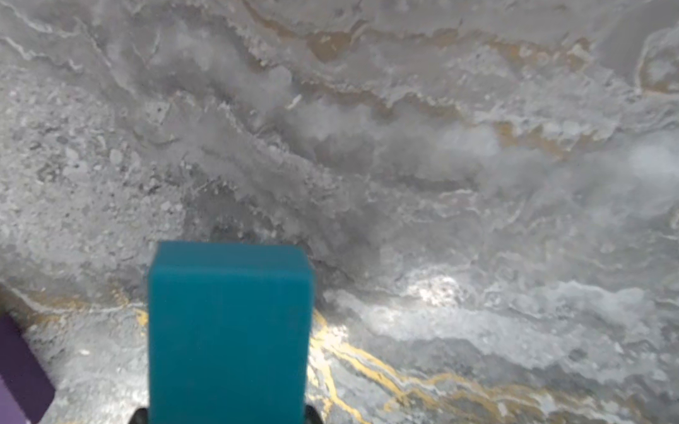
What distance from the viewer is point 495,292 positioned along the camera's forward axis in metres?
0.140

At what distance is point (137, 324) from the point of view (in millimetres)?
122

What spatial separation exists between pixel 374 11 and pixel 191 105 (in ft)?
0.178

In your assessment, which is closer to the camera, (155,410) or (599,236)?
(155,410)

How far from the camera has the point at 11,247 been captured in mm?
109

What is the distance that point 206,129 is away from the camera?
0.372 feet

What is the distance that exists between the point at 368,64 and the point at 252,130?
3.5 centimetres

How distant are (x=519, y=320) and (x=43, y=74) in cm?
15.3

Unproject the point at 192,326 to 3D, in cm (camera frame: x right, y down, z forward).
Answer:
(-2.7, 1.9, 7.4)

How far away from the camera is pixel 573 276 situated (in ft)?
0.469

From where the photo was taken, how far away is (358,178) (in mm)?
125

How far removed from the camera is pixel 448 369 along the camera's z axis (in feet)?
0.469

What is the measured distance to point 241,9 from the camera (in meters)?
0.108

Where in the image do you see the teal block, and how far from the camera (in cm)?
[228, 345], 7.7 cm

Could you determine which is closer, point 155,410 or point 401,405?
point 155,410

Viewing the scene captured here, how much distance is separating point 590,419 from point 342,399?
74mm

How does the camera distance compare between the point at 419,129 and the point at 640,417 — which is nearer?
the point at 419,129

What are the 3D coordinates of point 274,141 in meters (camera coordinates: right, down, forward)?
(-0.019, -0.019, 0.118)
